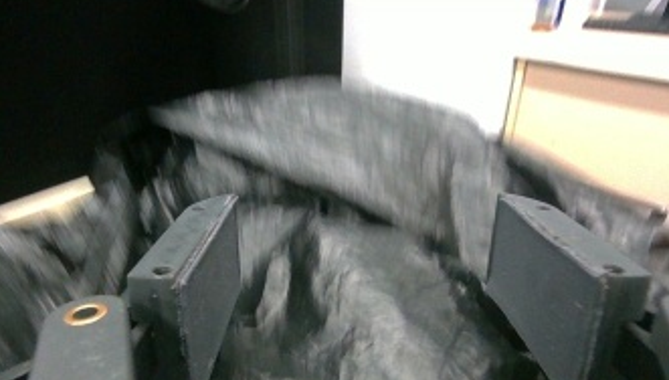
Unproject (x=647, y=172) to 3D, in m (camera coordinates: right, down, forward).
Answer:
(0.901, -0.050, 1.268)

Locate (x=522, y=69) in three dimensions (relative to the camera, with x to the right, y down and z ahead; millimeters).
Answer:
(596, -382, 1402)

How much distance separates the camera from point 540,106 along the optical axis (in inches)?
55.51

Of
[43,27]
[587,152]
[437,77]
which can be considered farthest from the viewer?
[437,77]

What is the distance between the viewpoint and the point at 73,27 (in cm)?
118.4

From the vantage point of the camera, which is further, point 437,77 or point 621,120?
point 437,77

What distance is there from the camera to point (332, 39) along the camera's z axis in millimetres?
1517

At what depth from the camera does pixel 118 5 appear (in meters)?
1.253

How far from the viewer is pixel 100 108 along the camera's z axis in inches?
51.68

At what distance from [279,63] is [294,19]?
6.81 inches

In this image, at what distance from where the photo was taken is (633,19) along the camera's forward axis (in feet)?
4.785

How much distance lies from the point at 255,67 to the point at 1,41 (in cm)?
79.7

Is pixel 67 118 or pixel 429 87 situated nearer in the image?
pixel 67 118

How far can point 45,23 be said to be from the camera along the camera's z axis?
1128 millimetres

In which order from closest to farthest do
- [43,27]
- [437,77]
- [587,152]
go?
[43,27] → [587,152] → [437,77]

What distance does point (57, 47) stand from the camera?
116.9cm

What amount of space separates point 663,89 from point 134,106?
1.525 m

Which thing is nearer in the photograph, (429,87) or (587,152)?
(587,152)

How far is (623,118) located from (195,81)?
1350mm

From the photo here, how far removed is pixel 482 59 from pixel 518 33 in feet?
0.439

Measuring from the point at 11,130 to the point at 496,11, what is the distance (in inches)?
56.59

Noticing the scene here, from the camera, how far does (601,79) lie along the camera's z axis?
1259mm

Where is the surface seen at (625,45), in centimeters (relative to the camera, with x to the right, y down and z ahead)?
(82.2, -40.9, 124.8)
